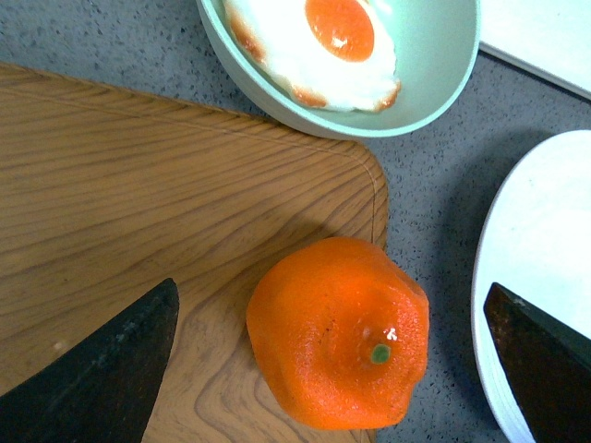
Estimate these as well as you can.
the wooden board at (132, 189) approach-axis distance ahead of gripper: 6 centimeters.
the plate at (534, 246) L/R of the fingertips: Right.
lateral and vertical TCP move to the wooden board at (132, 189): Left: 8 centimeters; up: 1 centimeter.
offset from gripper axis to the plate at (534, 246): Go 15 centimeters to the right and 6 centimeters down.
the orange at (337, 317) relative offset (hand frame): Right: 1 centimeter; down: 2 centimeters; forward: 1 centimeter.
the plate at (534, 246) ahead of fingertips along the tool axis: 12 centimeters.
